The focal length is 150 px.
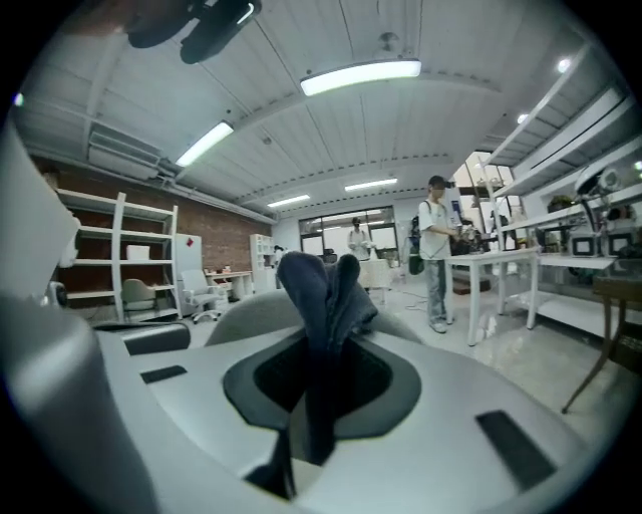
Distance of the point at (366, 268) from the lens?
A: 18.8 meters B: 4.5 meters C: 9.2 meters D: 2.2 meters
D
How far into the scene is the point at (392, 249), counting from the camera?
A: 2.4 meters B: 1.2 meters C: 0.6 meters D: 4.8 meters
D
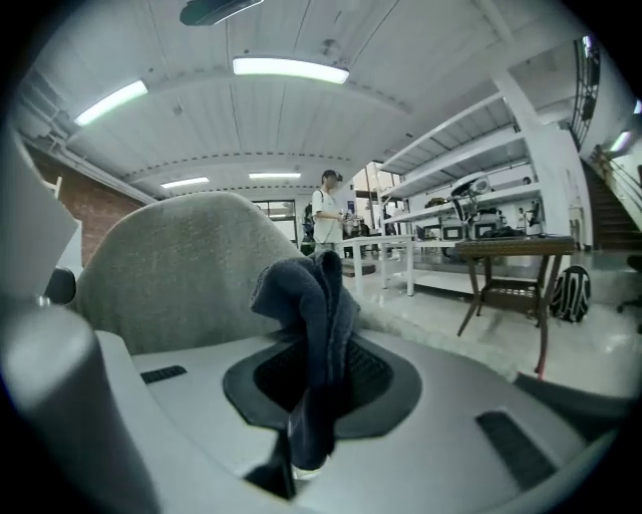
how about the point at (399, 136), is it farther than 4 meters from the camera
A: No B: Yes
A
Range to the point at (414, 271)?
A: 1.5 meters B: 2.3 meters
B
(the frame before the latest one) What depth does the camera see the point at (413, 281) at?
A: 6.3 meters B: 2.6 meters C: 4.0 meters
C
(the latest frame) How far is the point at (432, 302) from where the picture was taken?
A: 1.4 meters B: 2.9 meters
A
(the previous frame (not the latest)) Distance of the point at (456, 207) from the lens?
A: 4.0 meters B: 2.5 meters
A
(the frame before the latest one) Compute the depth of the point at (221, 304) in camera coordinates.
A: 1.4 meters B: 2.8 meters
B
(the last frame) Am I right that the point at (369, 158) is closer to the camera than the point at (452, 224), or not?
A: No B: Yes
A
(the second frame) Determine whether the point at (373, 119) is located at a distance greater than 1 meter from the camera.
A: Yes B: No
A
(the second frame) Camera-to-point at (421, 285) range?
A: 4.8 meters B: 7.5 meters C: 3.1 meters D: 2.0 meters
D
